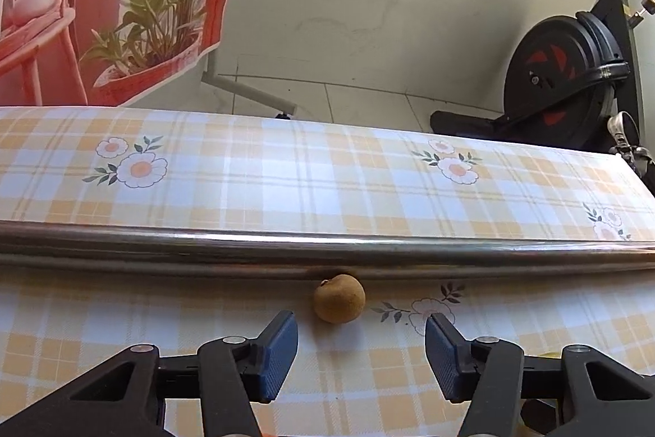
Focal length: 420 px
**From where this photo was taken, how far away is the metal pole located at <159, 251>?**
approx. 21.1cm

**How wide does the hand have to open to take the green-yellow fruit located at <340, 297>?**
approx. 2.9cm

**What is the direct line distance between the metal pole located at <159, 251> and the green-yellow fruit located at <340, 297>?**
approx. 10.2cm

